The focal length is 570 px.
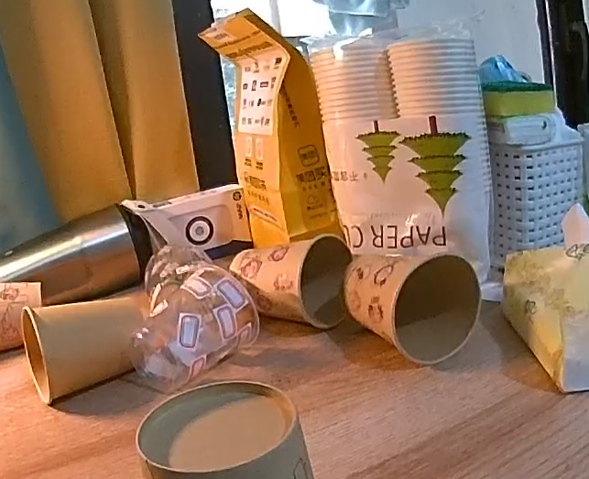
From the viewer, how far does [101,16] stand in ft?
1.768

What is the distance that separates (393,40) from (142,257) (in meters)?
0.328

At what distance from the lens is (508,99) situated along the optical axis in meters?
0.434

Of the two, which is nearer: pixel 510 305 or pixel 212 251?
pixel 510 305

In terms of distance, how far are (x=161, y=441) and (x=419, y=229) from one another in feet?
1.071

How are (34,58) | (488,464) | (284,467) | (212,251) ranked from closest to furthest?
(284,467), (488,464), (34,58), (212,251)

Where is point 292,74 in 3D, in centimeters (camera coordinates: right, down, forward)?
(0.0, -15.2, 50.5)

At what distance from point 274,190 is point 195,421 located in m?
0.372

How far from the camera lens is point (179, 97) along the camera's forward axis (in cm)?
60.9

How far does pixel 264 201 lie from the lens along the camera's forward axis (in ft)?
1.888

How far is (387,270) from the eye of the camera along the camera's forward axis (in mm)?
362

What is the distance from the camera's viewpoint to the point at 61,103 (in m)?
0.541

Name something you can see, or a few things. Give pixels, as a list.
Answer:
- clear plastic cup (197, 332)

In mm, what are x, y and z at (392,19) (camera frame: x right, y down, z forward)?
(293, -659, 1572)

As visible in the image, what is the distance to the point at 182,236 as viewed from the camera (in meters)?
0.583

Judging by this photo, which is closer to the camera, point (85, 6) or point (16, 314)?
point (16, 314)

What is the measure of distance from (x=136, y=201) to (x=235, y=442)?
470 millimetres

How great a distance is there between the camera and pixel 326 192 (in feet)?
1.779
